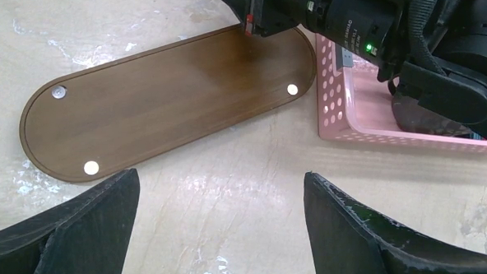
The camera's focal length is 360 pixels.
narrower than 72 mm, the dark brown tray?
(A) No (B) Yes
A
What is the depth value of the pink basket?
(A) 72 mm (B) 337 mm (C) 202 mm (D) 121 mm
B
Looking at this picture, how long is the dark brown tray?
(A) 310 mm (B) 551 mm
A
